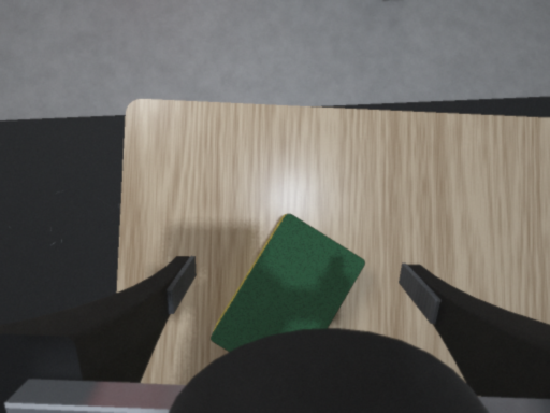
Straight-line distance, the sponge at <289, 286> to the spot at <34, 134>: two hundred forty millimetres.
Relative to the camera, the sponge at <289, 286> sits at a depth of two hundred two millimetres.
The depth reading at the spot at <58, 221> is two hundred twenty millimetres.
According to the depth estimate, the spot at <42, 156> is two hundred twenty-two millimetres from the camera.
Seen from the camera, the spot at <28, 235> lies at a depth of two hundred nineteen millimetres.
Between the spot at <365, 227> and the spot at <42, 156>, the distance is two hundred seventy-five millimetres.
